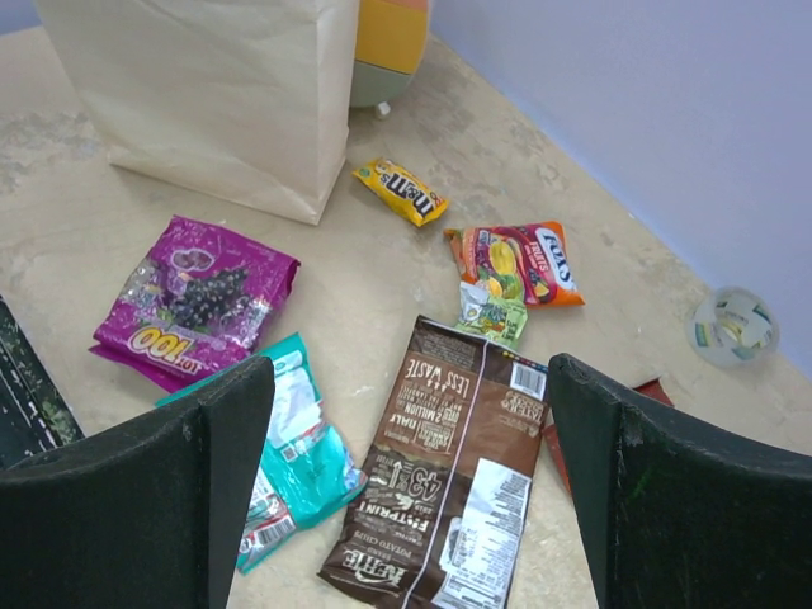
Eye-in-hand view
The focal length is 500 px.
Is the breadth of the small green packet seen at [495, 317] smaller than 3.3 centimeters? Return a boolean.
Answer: false
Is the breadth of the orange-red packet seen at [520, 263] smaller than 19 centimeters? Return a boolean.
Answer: true
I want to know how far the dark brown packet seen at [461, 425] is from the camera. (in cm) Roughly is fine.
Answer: about 50 centimeters
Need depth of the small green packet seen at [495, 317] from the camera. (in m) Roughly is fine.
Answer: about 0.55 meters
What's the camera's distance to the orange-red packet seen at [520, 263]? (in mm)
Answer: about 589 millimeters
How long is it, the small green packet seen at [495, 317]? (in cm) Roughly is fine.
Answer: about 7 centimeters
